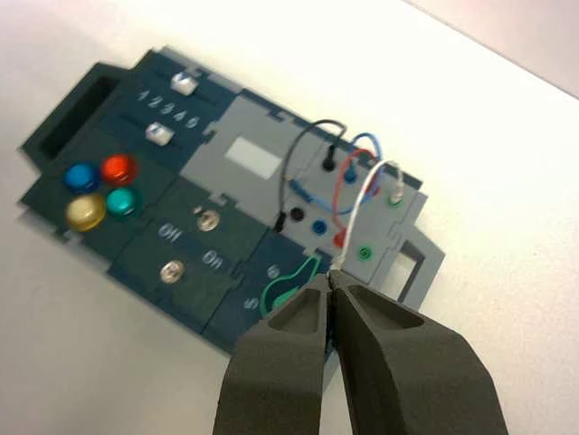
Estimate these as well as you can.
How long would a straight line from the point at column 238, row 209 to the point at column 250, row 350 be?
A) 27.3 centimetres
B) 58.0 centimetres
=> A
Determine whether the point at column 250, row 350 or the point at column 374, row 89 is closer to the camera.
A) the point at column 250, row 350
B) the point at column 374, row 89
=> A
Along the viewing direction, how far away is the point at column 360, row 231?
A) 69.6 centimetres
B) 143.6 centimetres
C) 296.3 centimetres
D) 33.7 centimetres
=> D
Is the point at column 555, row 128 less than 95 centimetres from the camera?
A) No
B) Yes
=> B
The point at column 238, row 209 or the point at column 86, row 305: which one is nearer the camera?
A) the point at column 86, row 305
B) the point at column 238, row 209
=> B
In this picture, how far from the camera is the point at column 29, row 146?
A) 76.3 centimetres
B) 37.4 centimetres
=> B
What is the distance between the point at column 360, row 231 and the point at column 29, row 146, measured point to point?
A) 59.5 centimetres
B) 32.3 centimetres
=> B
